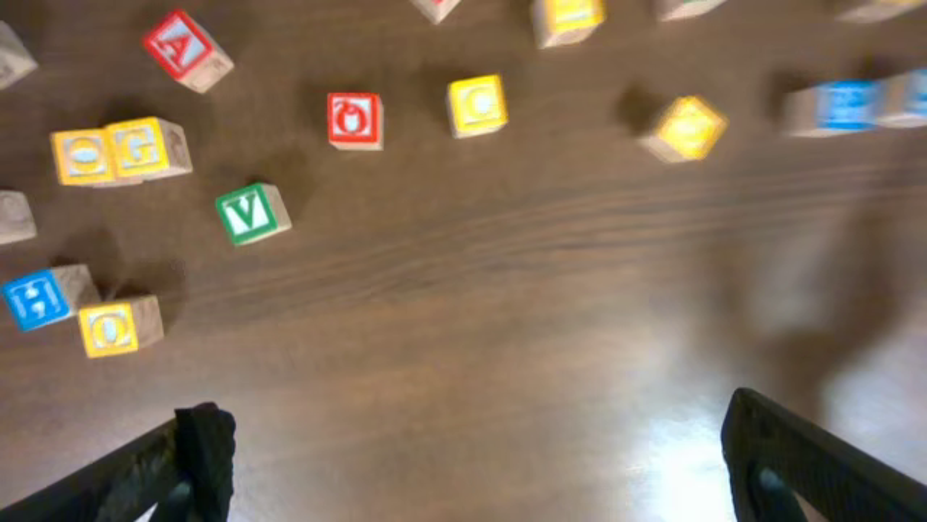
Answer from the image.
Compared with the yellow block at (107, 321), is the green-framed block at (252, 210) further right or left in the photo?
right

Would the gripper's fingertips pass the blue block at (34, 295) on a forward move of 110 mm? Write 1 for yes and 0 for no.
0

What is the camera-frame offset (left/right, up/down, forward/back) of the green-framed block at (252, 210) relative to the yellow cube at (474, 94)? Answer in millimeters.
144 to the left; 74 down; 2 forward

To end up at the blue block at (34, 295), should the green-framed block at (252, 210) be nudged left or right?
left

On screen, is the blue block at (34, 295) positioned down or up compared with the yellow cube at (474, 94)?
down

